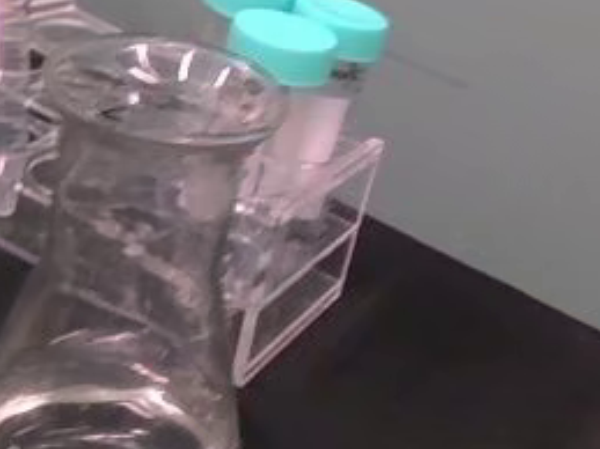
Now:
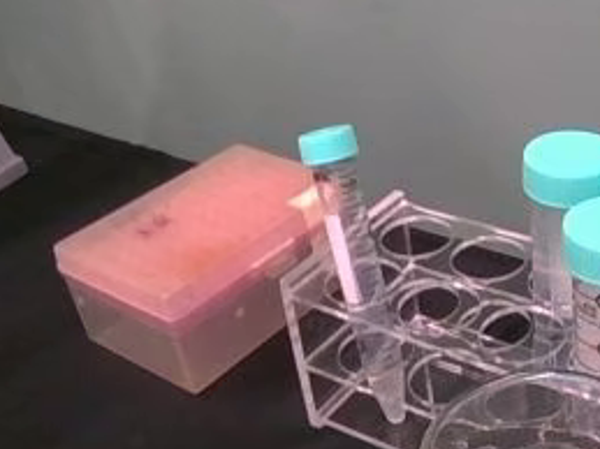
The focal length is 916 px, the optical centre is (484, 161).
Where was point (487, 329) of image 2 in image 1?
hidden
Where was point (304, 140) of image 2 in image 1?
out of view
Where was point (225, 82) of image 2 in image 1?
out of view
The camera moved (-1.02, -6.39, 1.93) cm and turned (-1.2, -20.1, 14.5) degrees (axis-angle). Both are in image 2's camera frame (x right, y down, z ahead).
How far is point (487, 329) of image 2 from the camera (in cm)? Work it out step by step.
Match in image 1: hidden, so can't triangulate
Estimated depth ~ 41.5 cm
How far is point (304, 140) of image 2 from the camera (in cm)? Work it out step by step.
Match in image 1: out of view, so can't triangulate
Estimated depth ~ 34.6 cm
